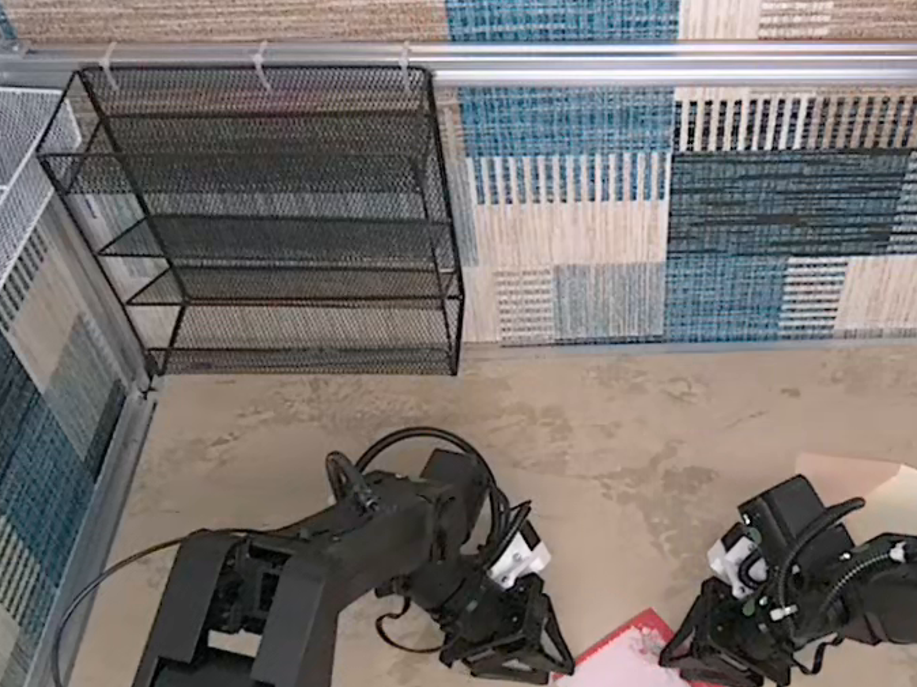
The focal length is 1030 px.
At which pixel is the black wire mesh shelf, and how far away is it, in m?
(251, 221), 1.117 m
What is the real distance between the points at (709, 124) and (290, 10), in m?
0.41
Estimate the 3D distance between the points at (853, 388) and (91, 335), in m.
0.88
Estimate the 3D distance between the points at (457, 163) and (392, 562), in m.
0.52
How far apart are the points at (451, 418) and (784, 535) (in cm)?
48.3
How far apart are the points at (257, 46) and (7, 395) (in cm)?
41.4
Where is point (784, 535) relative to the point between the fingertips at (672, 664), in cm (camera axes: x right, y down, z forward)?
7.8, -13.0, -13.4
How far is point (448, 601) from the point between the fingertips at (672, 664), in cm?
22.8
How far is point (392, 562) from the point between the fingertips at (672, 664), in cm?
33.5
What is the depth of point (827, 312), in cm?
124.3
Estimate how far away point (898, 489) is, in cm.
109.3
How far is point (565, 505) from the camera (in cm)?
113.1
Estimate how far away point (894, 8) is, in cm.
94.9
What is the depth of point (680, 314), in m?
1.24
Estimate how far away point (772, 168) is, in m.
1.08
